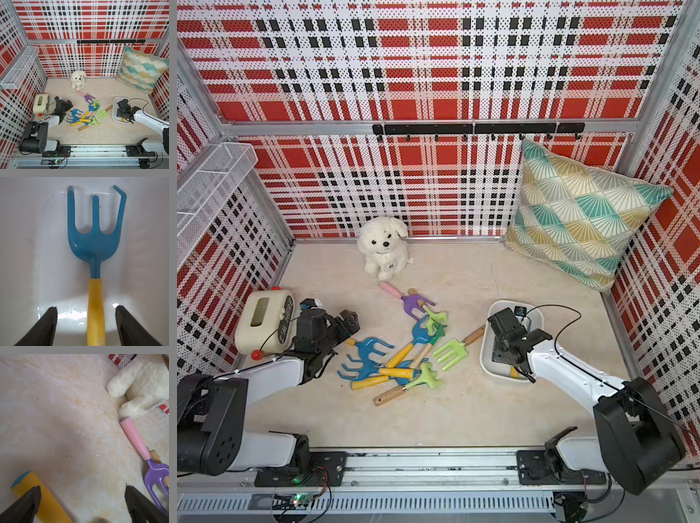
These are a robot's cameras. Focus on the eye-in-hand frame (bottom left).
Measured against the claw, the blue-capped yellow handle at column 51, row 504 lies left.
